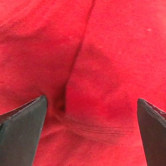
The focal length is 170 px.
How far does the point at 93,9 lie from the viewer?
0.141m

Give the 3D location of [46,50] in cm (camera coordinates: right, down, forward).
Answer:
(-2.9, -2.7, 14.5)

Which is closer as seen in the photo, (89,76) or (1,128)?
(1,128)

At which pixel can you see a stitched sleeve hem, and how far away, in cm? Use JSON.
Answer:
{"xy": [98, 128], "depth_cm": 17.7}

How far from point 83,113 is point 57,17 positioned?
3.53 inches

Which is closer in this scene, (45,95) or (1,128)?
(1,128)

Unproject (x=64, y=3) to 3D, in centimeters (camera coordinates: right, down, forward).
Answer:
(-1.4, -6.2, 13.6)

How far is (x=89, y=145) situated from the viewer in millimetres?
185

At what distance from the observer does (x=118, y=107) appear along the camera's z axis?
177 mm

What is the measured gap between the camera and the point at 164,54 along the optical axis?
6.73 inches

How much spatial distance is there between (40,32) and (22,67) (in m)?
0.032

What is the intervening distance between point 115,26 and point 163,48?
2.30 inches

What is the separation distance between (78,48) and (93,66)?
0.021 meters

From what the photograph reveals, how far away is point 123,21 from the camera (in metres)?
0.149

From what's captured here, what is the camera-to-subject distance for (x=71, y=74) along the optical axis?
15.6 cm

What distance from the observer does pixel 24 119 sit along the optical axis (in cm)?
10.8

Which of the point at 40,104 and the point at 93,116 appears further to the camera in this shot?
the point at 93,116

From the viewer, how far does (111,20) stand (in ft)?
0.481
